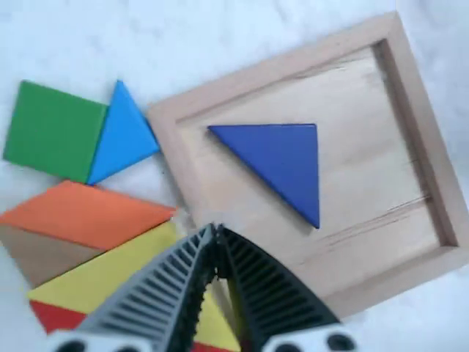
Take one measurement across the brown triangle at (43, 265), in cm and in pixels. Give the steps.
Real size ≈ 2.3 cm
Edges: (38, 285), (51, 237)
Size in pixels = √((51 − 38)² + (285 − 237)²) = 50 px
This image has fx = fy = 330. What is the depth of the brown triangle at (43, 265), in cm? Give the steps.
Distance = focal length × real size / size in pixels = 330 × 2.3 / 50 = 15.2 cm
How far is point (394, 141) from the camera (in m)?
0.159
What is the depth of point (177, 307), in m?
0.087
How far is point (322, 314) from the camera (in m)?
0.085
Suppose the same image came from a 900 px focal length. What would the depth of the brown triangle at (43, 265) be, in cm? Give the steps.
Distance = focal length × real size / size in pixels = 900 × 2.3 / 50 = 41.4 cm
